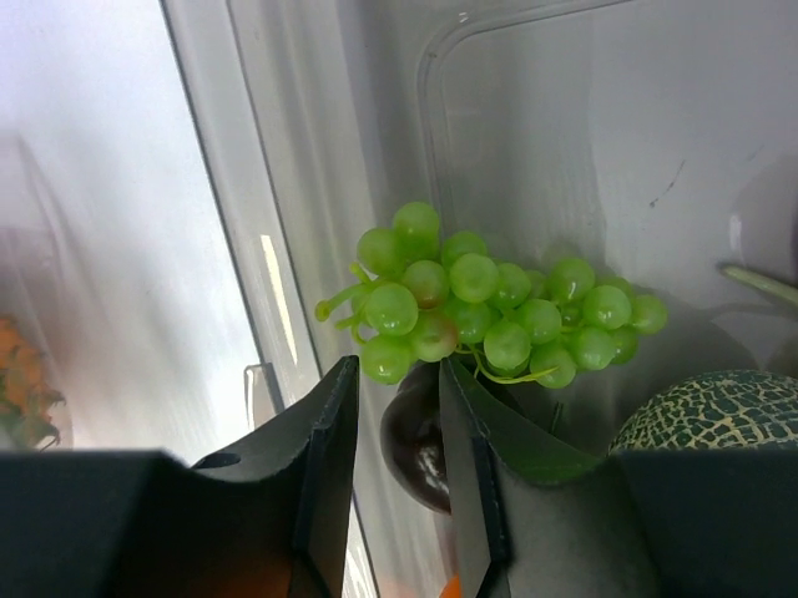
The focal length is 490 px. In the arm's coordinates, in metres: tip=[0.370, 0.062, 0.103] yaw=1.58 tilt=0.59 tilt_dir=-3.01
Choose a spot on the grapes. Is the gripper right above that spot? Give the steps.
Grapes: pixel (499, 312)
Going straight down, the gripper lands at: (404, 340)
Error right in the image ~ 0.036 m
Error up in the image ~ 0.003 m
Image right, in the arm's axes = (cos(yaw), sin(yaw)) = (cos(1.58), sin(1.58)) = (-0.009, 1.000)
Image up, in the arm's axes = (-sin(yaw), cos(yaw)) = (-1.000, -0.009)
Move = error right * image right + error up * image up = 0.036 * (-0.009, 1.000) + 0.003 * (-1.000, -0.009) = (-0.003, 0.036) m
New position = tip + move = (0.370, 0.062) + (-0.003, 0.036) = (0.367, 0.098) m
Length of the move = sqrt((-0.003)**2 + 0.036**2) = 0.036 m
Lined up (within 0.02 m)? 0.036 >= 0.02, so no
